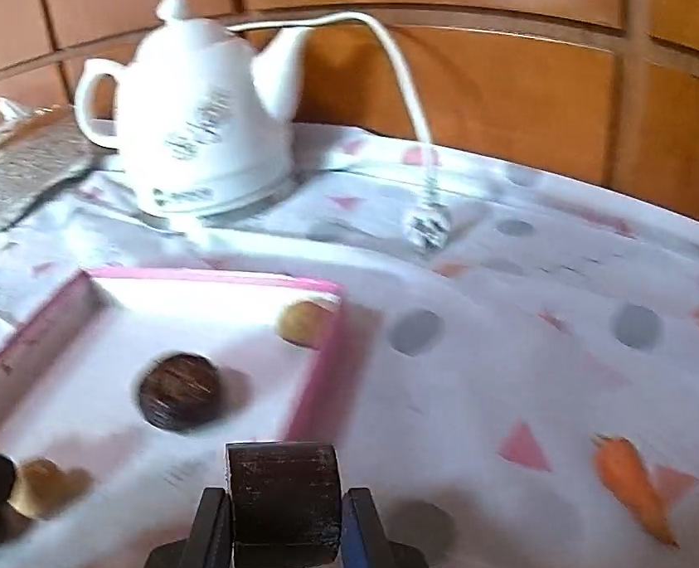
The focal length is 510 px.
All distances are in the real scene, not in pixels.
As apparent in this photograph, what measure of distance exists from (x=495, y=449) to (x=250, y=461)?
0.14 metres

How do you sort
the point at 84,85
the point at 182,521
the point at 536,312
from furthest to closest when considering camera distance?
the point at 84,85 > the point at 536,312 > the point at 182,521

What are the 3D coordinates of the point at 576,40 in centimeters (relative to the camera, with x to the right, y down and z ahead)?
(18.7, -20.2, 35.2)

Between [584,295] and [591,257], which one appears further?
[591,257]

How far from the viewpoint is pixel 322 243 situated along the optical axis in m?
0.34

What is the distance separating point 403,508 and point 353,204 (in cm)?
27.9

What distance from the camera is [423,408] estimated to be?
0.771 feet

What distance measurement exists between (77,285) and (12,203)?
28.9 centimetres

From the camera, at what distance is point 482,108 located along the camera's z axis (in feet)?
1.38

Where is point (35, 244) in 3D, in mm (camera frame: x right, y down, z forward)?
(-306, -50, 435)

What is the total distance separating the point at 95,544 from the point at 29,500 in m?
0.04

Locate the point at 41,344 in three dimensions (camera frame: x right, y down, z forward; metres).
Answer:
(-0.191, 0.033, 0.276)

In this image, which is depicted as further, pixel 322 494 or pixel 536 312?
pixel 536 312

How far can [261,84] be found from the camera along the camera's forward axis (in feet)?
1.25

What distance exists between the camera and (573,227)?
14.79 inches

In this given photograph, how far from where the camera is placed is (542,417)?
0.751 ft

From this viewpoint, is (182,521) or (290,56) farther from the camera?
(290,56)

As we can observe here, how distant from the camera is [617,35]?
0.33 meters

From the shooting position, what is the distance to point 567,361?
25.8 centimetres

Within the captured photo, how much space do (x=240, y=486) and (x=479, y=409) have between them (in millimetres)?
152

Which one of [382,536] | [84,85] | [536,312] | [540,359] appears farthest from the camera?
[84,85]

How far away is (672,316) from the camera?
10.11 inches

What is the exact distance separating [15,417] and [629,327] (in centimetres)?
35.9
